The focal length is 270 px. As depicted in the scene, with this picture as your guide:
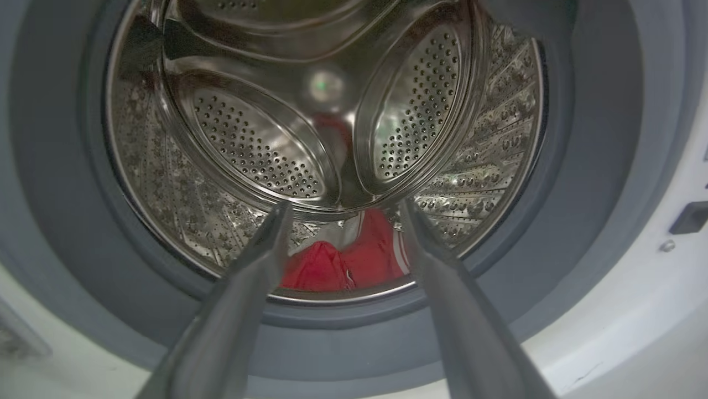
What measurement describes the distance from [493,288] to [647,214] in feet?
0.38

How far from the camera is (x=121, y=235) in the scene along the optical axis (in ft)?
0.60

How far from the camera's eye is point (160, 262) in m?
0.21

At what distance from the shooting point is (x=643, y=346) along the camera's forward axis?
19.4cm

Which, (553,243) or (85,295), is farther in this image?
(553,243)

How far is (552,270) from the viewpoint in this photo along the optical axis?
0.609 feet

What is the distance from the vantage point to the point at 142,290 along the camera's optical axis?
181mm

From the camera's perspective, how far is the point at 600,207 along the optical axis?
6.08 inches

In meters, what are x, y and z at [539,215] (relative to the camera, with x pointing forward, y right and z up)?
(0.207, 0.143, -0.018)

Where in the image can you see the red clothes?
(332, 266)

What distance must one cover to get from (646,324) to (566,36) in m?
0.22

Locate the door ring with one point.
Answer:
(580,167)

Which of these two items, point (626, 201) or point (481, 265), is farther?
point (481, 265)

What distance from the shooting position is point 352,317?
27.5 cm

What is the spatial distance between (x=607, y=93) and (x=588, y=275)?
0.11 metres

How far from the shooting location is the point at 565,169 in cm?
18.2

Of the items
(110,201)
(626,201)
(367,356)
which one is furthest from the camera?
(367,356)

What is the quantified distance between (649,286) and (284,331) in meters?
0.28

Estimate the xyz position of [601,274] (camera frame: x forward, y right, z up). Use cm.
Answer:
(16.4, 15.4, -5.1)
